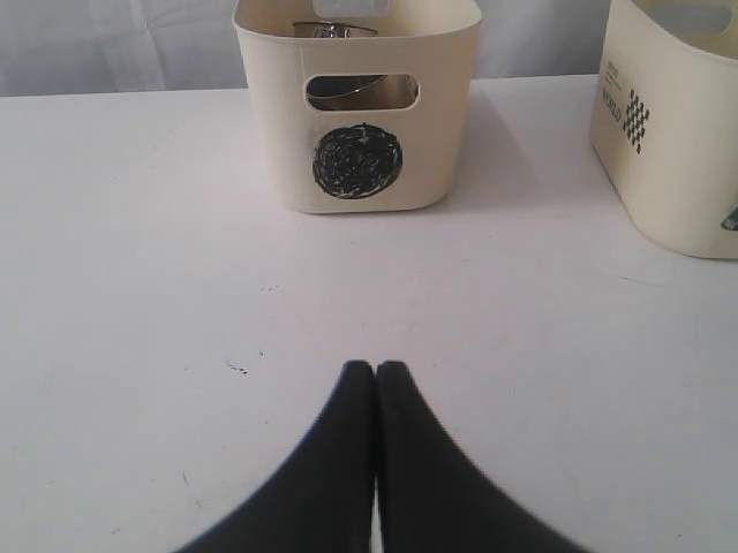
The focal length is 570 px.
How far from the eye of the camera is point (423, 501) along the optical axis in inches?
2.72

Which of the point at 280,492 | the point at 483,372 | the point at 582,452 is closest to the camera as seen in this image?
the point at 280,492

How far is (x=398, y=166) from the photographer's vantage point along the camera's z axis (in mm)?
426

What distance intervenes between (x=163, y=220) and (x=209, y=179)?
7.2cm

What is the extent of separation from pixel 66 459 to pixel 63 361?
71 mm

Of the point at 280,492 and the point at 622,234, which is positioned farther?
the point at 622,234

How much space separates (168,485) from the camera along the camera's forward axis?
10.63 inches

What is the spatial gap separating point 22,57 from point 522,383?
720mm

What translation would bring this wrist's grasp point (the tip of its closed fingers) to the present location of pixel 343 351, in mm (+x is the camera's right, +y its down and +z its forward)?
(-16, 29, 219)

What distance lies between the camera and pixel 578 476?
274mm

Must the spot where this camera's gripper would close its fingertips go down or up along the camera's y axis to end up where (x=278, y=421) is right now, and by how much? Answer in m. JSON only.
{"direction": "down", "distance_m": 0.058}

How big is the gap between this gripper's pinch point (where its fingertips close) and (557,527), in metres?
0.182

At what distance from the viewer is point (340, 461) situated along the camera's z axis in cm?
7.9

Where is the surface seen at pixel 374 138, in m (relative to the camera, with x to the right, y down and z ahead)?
(0.005, -0.081, 0.408)

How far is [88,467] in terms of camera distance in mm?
278

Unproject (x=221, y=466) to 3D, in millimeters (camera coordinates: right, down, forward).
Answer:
(-71, 105, 278)

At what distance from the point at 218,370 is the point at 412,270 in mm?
150

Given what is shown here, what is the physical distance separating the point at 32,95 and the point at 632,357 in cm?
76.1

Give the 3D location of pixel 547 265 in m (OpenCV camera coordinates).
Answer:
(0.128, 0.011, 0.407)

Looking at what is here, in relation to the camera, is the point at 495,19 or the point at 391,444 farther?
the point at 495,19

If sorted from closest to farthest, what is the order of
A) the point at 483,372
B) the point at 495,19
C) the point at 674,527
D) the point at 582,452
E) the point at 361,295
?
1. the point at 674,527
2. the point at 582,452
3. the point at 483,372
4. the point at 361,295
5. the point at 495,19

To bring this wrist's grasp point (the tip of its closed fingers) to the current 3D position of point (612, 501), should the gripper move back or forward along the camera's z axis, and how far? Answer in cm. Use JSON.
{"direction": "forward", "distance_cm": 14.4}

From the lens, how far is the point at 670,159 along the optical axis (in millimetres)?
380

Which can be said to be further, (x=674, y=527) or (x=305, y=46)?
(x=305, y=46)

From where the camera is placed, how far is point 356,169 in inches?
16.72

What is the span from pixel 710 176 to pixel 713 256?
3.02 inches

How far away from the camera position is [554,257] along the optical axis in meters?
0.414
